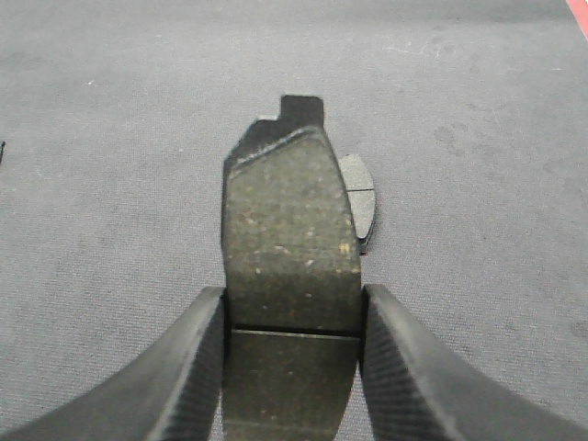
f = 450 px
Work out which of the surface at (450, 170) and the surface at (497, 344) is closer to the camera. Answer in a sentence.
Between the surface at (450, 170) and the surface at (497, 344), the one closer to the camera is the surface at (497, 344).

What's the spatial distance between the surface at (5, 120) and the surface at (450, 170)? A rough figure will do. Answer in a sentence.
The surface at (5, 120) and the surface at (450, 170) sit about 50 centimeters from each other.

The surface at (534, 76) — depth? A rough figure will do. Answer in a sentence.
From where the picture was taken, the surface at (534, 76) is about 54 centimeters away.

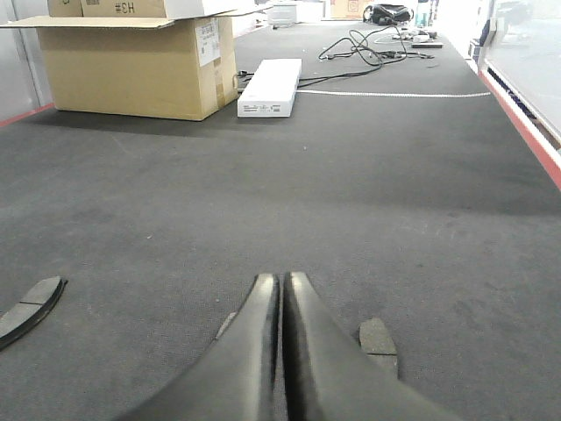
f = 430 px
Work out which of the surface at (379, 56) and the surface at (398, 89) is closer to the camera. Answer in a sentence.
Between the surface at (379, 56) and the surface at (398, 89), the one closer to the camera is the surface at (398, 89).

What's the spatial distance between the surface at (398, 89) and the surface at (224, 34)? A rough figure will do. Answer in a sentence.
The surface at (398, 89) and the surface at (224, 34) sit about 57 centimeters from each other.

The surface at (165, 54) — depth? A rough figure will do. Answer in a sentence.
From where the picture was taken, the surface at (165, 54) is about 108 centimeters away.

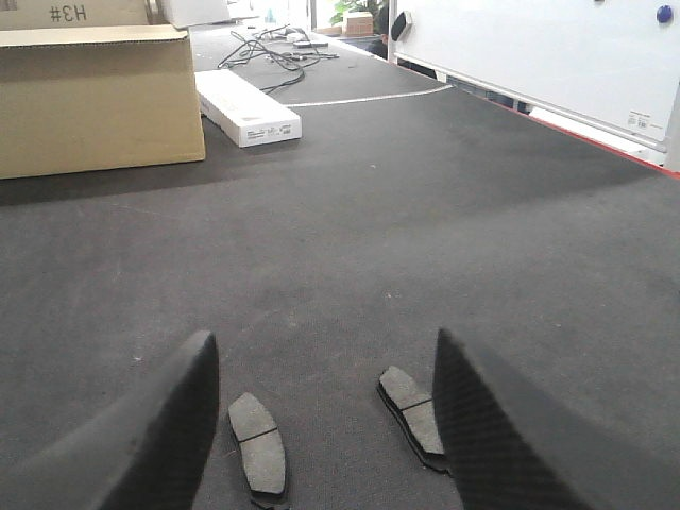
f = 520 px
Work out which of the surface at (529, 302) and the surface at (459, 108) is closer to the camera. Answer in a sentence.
Between the surface at (529, 302) and the surface at (459, 108), the one closer to the camera is the surface at (529, 302).

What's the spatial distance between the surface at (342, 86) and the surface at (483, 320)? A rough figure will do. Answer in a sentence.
The surface at (342, 86) and the surface at (483, 320) sit about 116 centimeters from each other.

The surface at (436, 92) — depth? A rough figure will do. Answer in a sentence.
From where the picture was taken, the surface at (436, 92) is about 149 centimeters away.

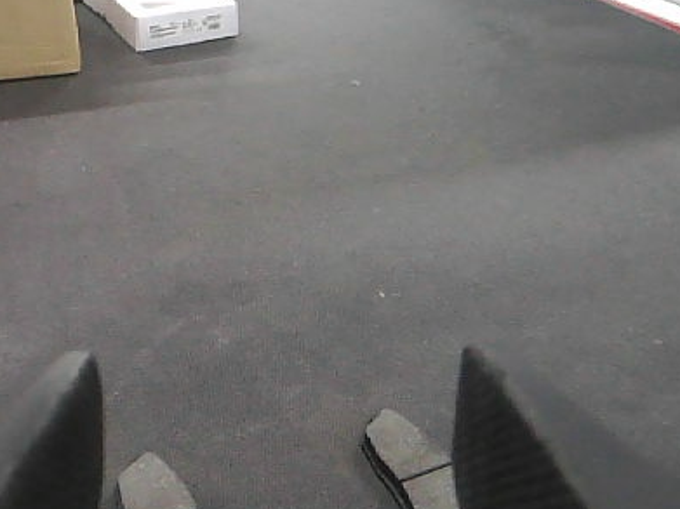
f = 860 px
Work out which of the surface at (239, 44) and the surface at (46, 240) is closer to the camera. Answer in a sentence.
Between the surface at (239, 44) and the surface at (46, 240), the one closer to the camera is the surface at (46, 240).

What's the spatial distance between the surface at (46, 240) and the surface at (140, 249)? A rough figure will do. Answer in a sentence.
The surface at (46, 240) and the surface at (140, 249) sit about 8 centimeters from each other.

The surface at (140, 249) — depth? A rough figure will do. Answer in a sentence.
From where the picture was taken, the surface at (140, 249) is about 67 centimeters away.

